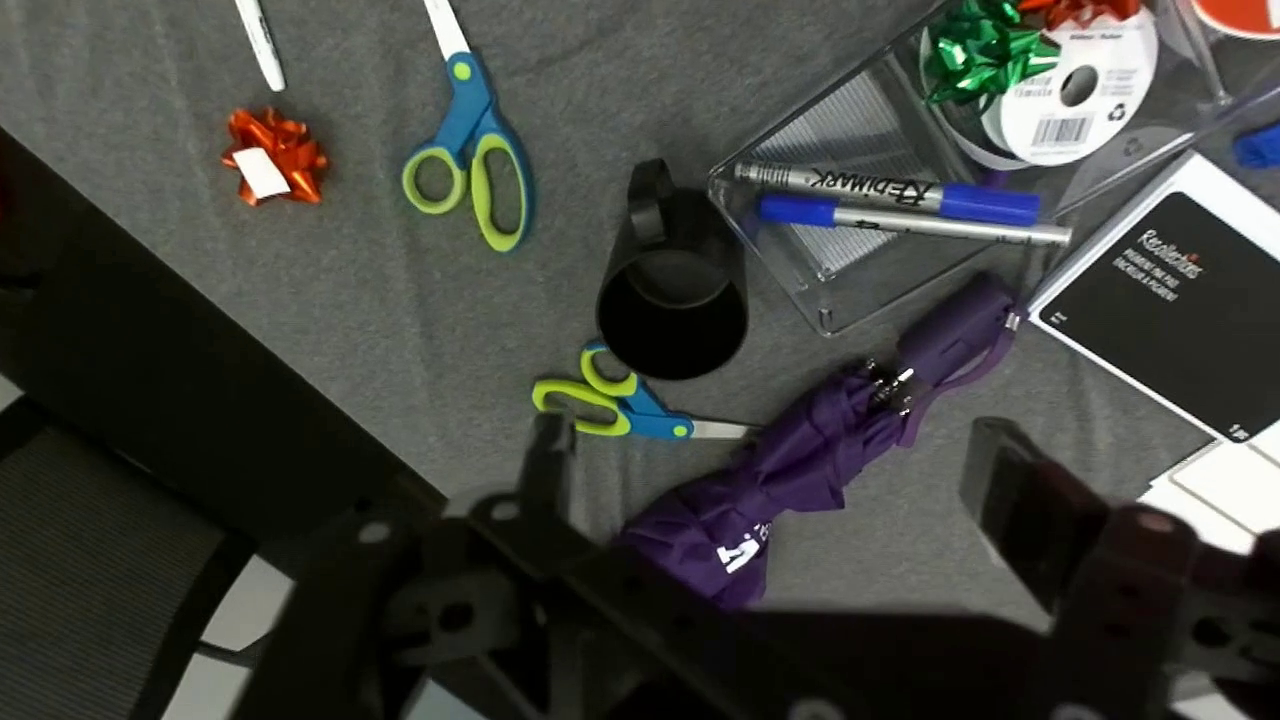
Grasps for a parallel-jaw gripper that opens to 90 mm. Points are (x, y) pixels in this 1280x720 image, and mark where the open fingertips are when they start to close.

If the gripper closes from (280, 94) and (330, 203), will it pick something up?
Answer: Yes

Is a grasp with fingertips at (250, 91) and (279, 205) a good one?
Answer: Yes

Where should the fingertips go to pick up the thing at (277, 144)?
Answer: [[218, 164], [336, 134]]

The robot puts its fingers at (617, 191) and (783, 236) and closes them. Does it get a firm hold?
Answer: No

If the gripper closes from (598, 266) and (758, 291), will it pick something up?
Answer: Yes

